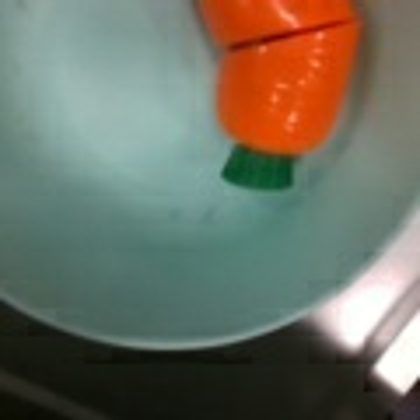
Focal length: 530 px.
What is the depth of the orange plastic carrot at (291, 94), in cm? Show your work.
Real size: about 3.3 cm
Edges: (218, 94), (344, 94)
Apparent size = 344 - 218 = 126 px
Depth = focal length * real size / apparent size = 530 * 3.3 / 126 = 13.9 cm
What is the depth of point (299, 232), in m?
0.156
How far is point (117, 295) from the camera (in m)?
0.149
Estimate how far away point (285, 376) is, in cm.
19.3
